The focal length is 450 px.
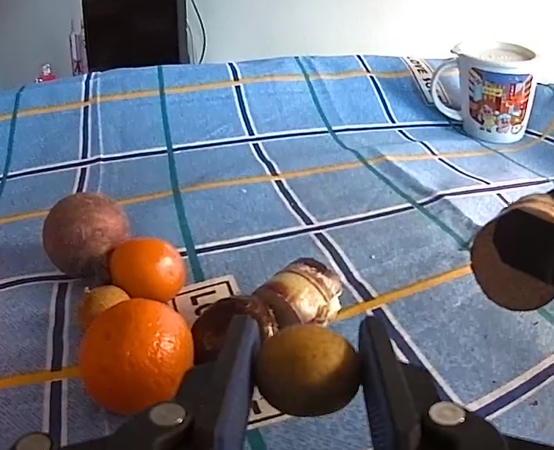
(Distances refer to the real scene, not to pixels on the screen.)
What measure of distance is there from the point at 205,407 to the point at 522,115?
1.511ft

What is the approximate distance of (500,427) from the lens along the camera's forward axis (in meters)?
0.149

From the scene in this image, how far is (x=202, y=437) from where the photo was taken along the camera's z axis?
75 mm

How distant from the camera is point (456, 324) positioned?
0.666ft

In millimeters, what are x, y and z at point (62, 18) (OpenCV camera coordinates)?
(-1362, -1272, 2367)

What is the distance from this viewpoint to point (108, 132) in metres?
0.391

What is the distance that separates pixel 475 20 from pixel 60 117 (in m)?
1.097

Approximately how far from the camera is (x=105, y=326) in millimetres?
157

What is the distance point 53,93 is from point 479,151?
1.430ft

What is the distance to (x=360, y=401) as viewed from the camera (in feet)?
0.551

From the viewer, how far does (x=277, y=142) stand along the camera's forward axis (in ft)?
1.344

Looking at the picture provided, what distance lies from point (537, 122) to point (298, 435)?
456 mm

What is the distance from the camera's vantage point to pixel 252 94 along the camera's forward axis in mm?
443

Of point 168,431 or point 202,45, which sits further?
point 202,45

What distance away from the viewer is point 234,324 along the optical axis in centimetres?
11.4

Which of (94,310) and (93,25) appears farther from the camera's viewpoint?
(93,25)

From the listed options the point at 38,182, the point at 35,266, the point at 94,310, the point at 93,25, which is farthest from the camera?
the point at 93,25

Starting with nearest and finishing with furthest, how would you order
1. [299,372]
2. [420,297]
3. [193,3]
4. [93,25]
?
[299,372] → [420,297] → [193,3] → [93,25]

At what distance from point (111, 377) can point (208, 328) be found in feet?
0.151

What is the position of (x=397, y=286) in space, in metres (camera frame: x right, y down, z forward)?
(0.063, 0.033, 0.230)

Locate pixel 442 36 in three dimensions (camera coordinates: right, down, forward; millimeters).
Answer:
(462, -535, 1130)

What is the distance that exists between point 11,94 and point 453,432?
0.483 m
